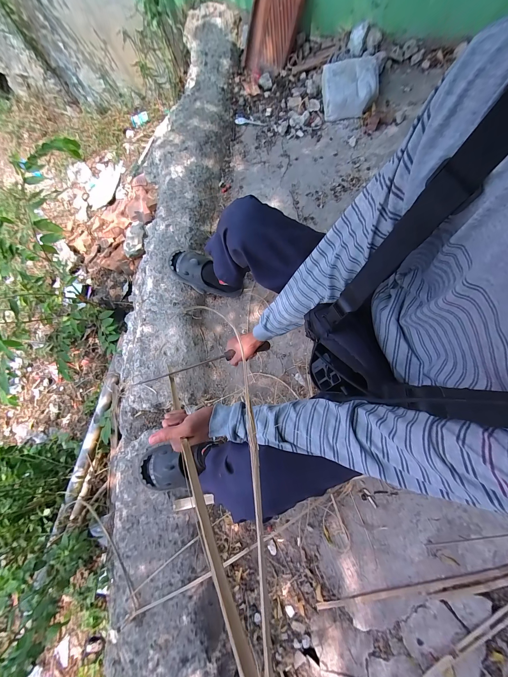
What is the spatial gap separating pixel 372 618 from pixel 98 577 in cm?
115.4

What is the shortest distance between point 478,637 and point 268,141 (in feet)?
6.225

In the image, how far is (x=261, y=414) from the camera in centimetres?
44.2

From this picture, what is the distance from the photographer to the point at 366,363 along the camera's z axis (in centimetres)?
42.3

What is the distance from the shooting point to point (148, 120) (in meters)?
1.703

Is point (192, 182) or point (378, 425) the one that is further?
point (192, 182)

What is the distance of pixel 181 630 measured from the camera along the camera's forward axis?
0.724 m

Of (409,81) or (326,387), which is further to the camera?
(409,81)

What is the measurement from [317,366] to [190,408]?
23.78 inches

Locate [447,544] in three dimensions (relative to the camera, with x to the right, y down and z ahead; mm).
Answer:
(567, 606, 729)

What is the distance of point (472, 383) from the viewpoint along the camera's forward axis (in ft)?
1.036

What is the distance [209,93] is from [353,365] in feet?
4.839

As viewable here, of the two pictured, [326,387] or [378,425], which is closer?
[378,425]

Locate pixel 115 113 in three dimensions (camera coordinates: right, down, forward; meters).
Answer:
(-0.994, -1.617, 1.788)

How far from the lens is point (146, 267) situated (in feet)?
3.445

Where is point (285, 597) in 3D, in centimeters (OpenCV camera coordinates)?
(10.0, 82.8, 79.4)

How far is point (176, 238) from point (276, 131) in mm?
726

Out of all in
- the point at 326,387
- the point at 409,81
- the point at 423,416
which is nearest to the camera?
the point at 423,416

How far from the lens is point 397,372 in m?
0.457

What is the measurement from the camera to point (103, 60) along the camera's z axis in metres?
1.594

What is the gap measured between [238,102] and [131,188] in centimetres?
90.9

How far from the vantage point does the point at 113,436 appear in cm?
103.7

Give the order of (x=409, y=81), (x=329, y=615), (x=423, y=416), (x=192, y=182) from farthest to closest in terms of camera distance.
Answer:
1. (x=409, y=81)
2. (x=192, y=182)
3. (x=329, y=615)
4. (x=423, y=416)
